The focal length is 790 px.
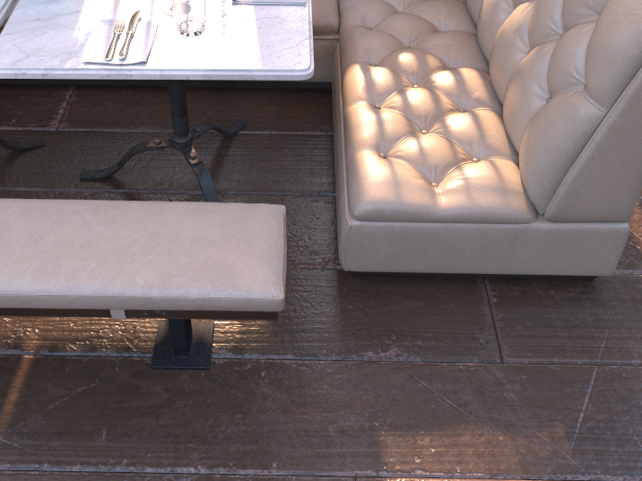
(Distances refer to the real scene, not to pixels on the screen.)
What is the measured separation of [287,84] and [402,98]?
67cm

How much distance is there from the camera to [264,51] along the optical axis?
1.92 metres

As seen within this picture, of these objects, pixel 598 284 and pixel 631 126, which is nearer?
pixel 631 126

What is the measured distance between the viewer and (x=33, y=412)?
1.96m

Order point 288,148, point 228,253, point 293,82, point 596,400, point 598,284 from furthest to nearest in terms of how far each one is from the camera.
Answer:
point 293,82 > point 288,148 > point 598,284 > point 596,400 > point 228,253

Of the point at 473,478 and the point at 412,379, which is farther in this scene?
the point at 412,379

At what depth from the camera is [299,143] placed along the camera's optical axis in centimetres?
274

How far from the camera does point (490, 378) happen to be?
2079mm

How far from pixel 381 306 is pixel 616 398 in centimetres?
63

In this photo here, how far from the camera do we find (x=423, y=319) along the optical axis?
2208 mm

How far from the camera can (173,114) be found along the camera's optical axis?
2.39 meters

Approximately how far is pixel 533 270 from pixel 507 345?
23 cm

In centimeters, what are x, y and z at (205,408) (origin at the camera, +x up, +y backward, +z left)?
(-41, -199, 28)

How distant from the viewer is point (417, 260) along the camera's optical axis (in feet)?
7.27

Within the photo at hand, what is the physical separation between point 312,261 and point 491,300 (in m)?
0.52

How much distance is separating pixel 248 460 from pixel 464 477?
1.64 feet

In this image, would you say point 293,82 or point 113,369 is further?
point 293,82

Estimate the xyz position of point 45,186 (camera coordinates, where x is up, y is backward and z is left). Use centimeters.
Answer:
(17, -254, 89)

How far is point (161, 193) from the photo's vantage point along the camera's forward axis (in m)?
2.55

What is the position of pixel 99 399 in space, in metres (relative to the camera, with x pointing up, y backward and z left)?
(-0.39, -1.99, 0.55)

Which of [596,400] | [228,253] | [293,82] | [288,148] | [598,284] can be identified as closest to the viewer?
[228,253]

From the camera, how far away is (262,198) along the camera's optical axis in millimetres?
2536

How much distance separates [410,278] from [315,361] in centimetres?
40
